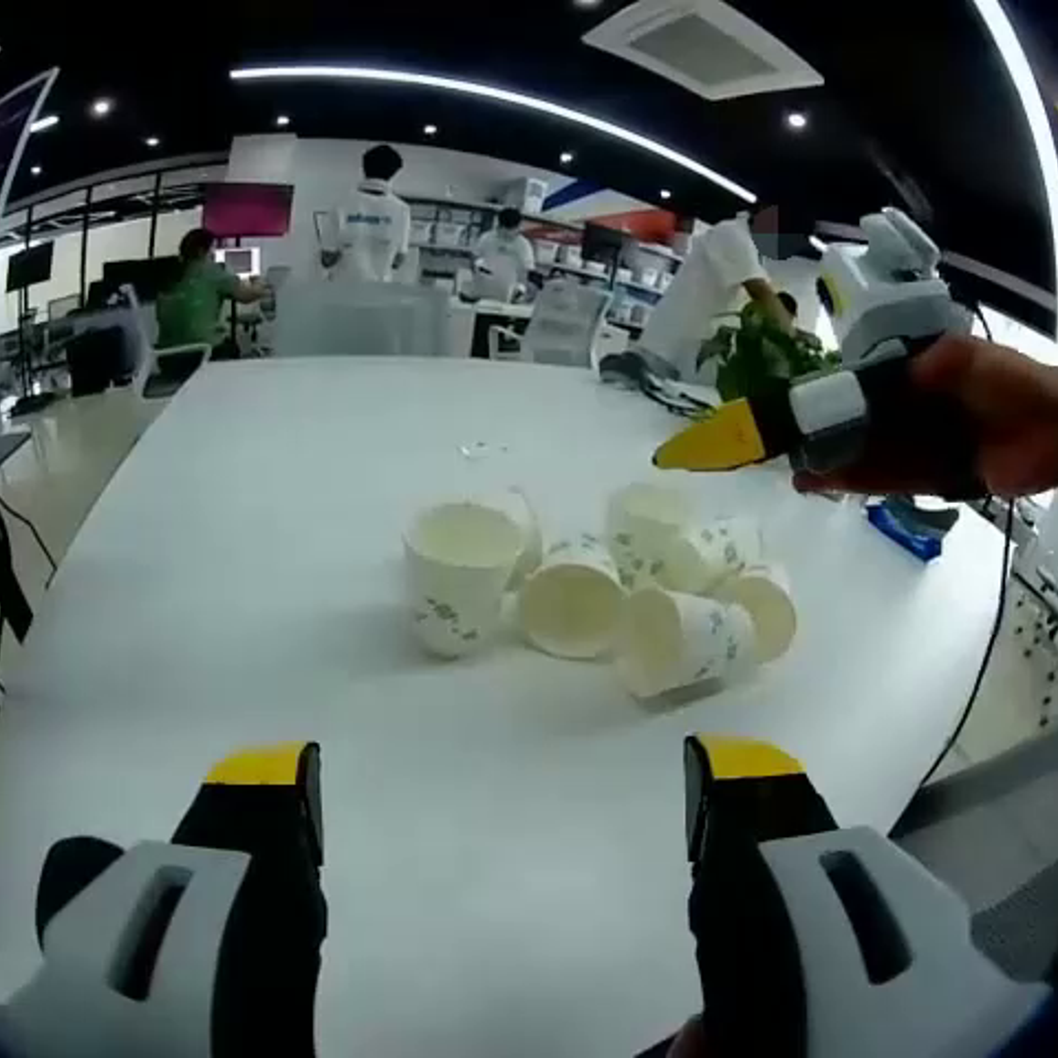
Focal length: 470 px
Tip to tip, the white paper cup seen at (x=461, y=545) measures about 0.098 meters.
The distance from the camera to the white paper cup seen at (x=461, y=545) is 0.300 meters.
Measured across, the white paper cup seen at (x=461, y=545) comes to 0.060 meters.
